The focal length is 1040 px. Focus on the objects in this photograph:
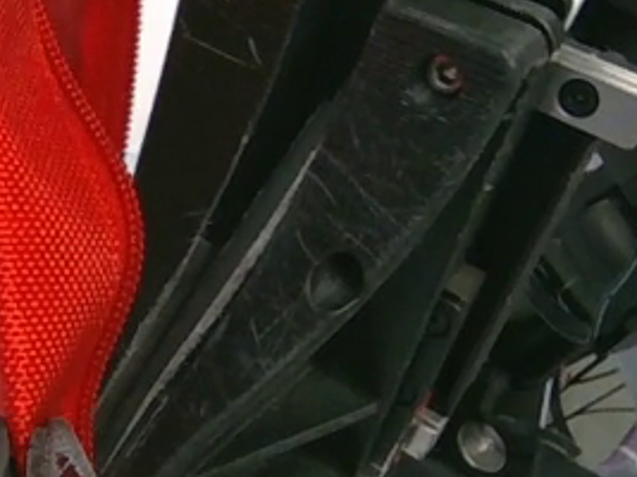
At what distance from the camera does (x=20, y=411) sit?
128mm

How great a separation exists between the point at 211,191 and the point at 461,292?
52 mm

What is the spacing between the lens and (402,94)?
16.3 centimetres

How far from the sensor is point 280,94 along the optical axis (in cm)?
17.3

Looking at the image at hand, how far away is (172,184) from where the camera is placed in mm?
177

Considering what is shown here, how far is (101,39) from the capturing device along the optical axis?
0.490ft

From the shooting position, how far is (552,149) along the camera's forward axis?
0.184 metres

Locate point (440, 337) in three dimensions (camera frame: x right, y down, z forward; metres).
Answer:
(0.021, 0.018, 0.198)

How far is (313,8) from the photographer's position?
0.562 ft

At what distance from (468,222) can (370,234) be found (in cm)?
2.1

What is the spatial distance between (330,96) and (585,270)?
39.0cm

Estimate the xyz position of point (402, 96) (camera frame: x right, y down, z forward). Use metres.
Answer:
(0.011, -0.021, 0.163)

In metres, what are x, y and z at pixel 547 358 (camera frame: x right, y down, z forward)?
(0.121, 0.068, 0.614)

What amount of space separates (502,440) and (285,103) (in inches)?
18.43

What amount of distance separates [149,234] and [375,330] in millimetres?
45

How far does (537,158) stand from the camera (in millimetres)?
185

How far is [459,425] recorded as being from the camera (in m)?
0.600
